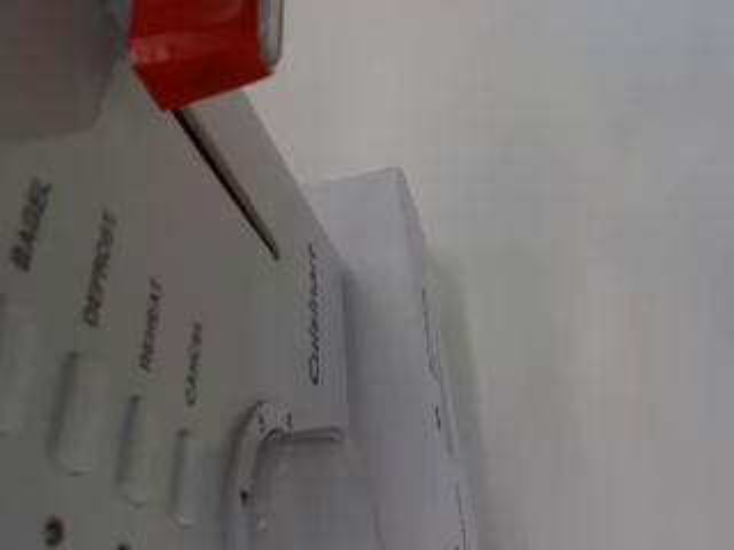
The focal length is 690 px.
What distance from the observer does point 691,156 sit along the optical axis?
277 millimetres

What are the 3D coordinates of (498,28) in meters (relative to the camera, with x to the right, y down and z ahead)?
(0.063, -0.120, 0.342)

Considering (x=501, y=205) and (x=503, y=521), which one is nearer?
(x=503, y=521)

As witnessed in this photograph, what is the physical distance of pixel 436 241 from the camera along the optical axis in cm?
28.5

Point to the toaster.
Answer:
(173,344)

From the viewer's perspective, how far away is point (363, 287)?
0.225m

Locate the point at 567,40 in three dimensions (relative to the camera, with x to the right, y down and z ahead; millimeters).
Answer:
(92, -110, 327)

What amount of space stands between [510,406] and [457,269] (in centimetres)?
6.0

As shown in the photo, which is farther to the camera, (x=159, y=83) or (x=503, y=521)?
(x=503, y=521)

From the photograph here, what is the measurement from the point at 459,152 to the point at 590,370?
0.374ft

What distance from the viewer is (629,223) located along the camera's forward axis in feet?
0.882

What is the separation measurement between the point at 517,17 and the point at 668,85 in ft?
0.277

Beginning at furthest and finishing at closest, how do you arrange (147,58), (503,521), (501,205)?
1. (501,205)
2. (503,521)
3. (147,58)

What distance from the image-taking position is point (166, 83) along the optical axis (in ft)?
0.342

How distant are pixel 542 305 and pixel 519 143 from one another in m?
0.080

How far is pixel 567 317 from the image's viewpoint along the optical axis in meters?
0.255

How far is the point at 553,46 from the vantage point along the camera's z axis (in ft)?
1.071

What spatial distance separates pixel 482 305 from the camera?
0.873ft
